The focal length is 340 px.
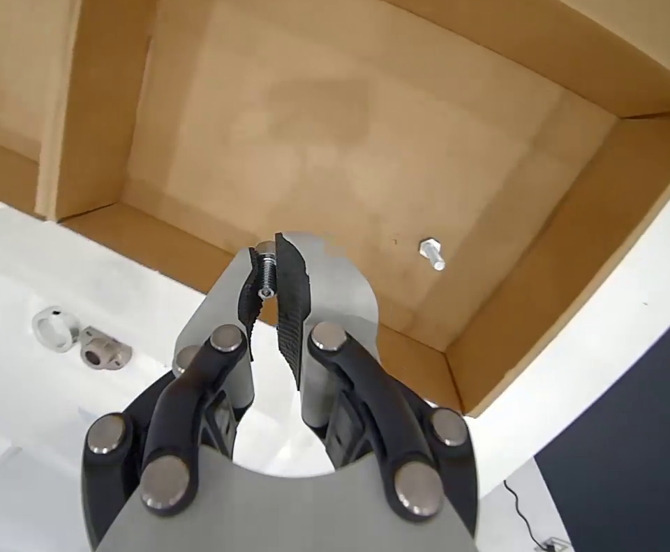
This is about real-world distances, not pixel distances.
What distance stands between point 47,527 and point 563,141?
64.4 centimetres

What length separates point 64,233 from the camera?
0.917ft

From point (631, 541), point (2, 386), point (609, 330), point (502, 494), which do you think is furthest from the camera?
point (502, 494)

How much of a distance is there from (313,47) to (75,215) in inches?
7.96

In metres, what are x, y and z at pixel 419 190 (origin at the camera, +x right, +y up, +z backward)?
(0.057, 0.060, -0.240)

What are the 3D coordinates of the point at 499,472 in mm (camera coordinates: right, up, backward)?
(160, -195, -348)

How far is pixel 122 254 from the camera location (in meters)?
0.209

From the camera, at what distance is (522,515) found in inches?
56.95

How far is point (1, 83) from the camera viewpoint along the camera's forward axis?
22.4 cm

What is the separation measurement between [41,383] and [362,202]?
439mm

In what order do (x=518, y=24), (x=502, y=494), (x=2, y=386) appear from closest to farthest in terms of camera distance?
(x=518, y=24) < (x=2, y=386) < (x=502, y=494)

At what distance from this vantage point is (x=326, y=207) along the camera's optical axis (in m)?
0.250

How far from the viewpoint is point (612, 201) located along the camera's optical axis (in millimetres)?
195

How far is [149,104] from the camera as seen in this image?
228 mm

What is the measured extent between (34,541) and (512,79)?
64.8cm

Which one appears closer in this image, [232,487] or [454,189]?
[232,487]

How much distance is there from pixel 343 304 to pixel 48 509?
53.0 cm

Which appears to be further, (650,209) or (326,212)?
(326,212)

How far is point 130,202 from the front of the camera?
0.846 feet

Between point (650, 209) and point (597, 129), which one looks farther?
point (597, 129)

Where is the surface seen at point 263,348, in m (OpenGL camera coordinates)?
(-0.071, -0.068, -0.310)

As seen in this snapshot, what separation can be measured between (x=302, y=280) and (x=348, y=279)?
0.015 meters

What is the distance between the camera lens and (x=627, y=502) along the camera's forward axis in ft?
2.472
